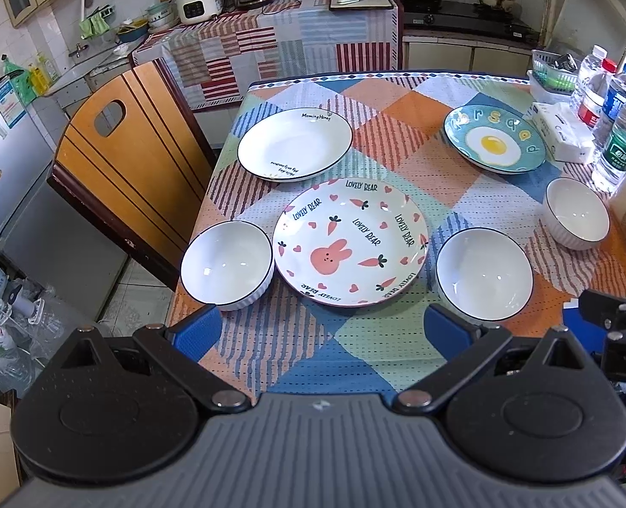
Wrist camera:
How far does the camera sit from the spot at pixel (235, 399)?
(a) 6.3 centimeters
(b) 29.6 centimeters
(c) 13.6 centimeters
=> a
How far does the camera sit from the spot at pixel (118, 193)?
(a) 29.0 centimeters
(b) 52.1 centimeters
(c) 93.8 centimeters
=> b
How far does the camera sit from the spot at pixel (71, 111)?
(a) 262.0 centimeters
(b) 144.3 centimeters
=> b
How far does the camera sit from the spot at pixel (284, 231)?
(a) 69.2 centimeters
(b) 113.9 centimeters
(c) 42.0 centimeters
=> c
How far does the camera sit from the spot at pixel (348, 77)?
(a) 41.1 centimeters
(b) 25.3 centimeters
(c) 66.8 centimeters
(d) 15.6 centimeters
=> c
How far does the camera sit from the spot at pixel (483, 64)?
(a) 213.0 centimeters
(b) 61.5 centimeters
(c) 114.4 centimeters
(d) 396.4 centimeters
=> c
